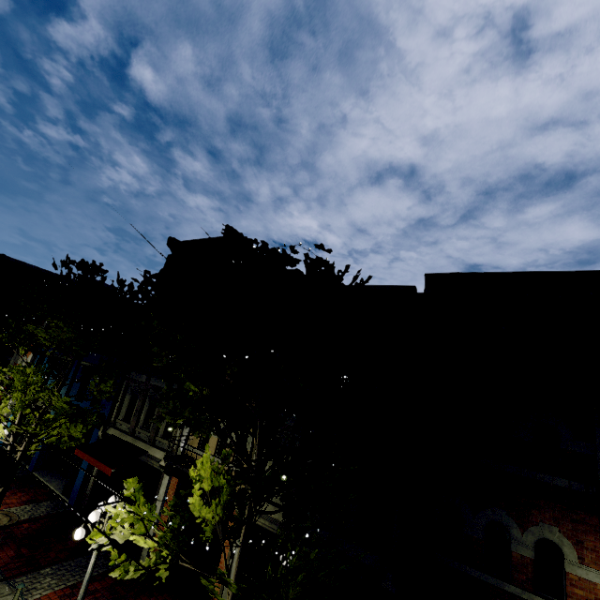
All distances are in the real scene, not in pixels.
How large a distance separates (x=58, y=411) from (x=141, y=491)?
912 centimetres

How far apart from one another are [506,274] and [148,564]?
1115cm

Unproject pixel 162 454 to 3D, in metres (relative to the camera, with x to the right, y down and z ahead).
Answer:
(-5.89, 6.61, 12.86)

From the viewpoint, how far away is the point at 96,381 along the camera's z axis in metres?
13.4

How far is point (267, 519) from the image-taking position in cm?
967

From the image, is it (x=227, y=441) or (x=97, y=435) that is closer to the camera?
(x=227, y=441)

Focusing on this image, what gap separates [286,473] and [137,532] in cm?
354

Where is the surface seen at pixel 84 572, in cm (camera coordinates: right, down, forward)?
(-748, 947, 1043)

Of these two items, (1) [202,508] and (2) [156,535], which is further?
(2) [156,535]

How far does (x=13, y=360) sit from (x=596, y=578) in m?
33.7

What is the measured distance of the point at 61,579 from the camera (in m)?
9.90

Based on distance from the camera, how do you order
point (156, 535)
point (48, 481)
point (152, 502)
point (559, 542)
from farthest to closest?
point (48, 481) → point (152, 502) → point (156, 535) → point (559, 542)

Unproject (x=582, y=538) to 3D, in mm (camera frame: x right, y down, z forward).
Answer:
(6242, 5269, 6625)

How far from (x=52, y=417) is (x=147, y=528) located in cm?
1357

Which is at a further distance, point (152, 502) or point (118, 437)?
point (118, 437)

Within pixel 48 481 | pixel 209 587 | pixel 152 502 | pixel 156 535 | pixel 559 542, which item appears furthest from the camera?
pixel 48 481

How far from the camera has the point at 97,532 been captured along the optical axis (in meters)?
5.55

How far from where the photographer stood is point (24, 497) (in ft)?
47.1

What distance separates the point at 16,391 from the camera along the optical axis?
470 inches

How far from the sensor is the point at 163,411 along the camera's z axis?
5.49 metres

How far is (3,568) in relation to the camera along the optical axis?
9.90 m

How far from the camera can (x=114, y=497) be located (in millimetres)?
8242

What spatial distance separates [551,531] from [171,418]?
920 cm
